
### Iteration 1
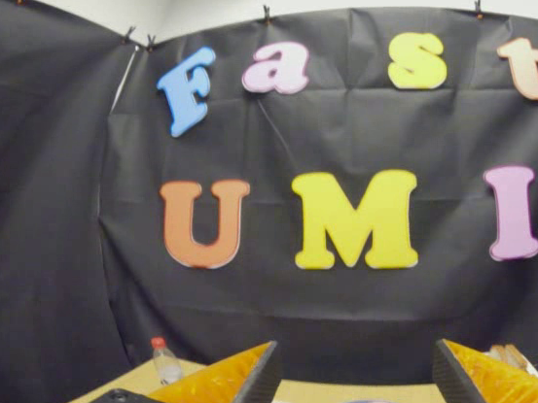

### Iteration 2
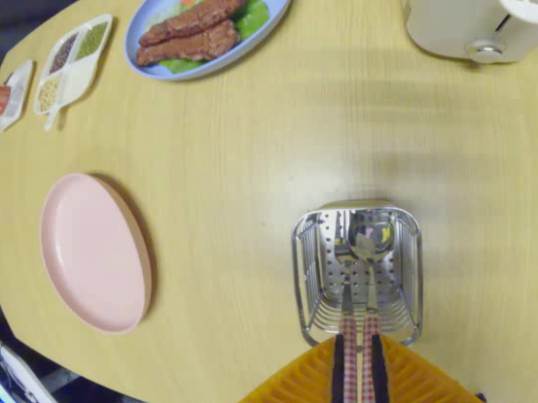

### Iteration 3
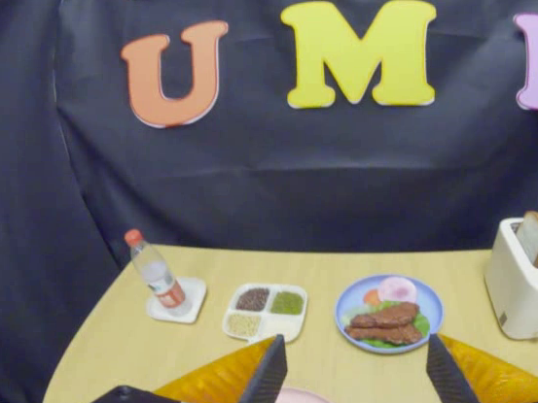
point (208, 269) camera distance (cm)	75.1
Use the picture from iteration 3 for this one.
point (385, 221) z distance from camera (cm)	76.1
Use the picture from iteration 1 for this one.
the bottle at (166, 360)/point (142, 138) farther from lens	point (142, 138)
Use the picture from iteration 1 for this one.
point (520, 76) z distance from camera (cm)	69.5
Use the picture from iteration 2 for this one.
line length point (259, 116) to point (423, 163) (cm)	16.0
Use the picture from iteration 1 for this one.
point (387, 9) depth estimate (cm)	90.5
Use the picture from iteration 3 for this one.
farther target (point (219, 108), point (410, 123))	point (219, 108)
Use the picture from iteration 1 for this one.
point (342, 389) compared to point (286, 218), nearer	point (342, 389)
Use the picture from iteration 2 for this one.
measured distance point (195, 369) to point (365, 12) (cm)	50.3
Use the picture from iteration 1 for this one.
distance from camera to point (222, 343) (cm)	89.7
